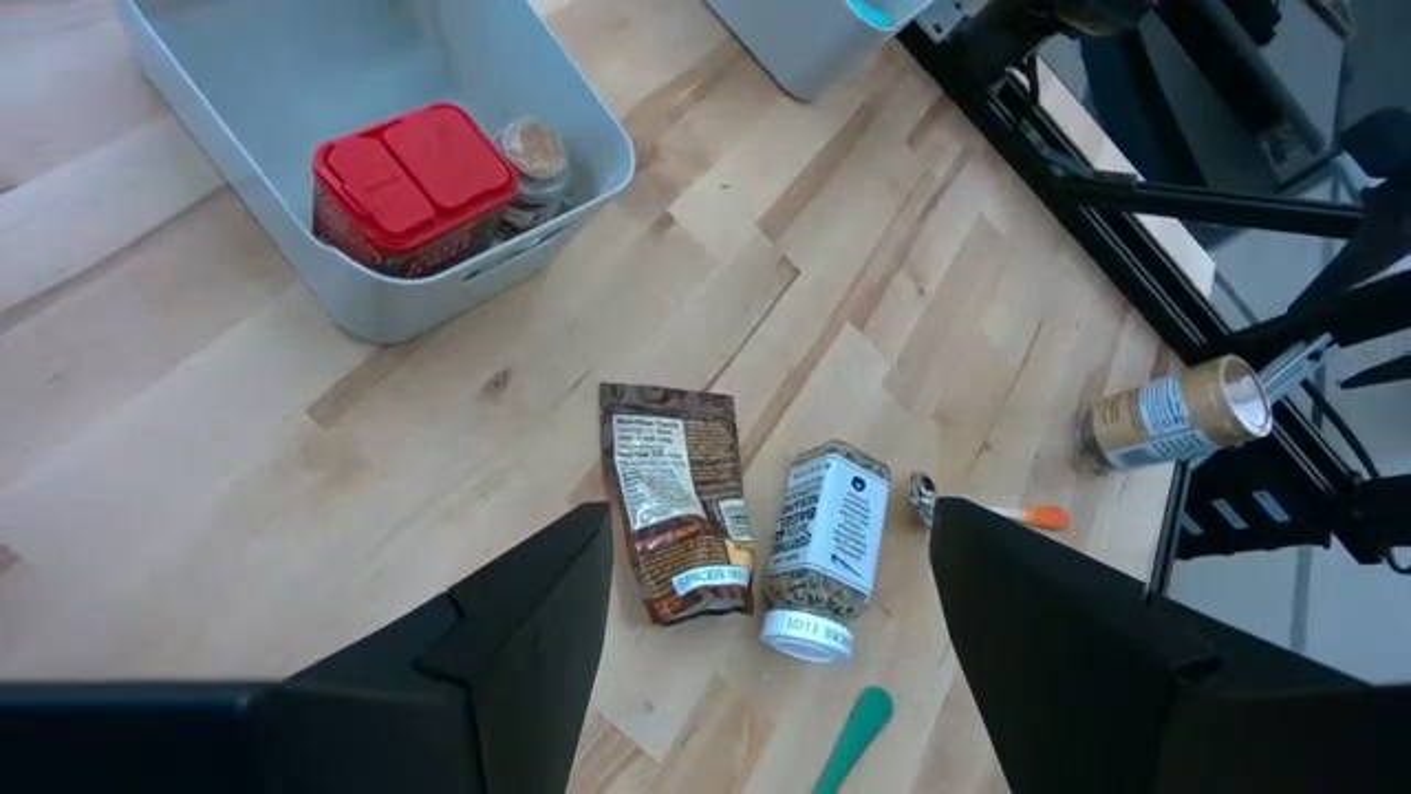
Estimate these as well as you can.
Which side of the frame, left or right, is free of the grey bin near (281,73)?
right
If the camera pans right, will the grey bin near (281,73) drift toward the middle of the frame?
no
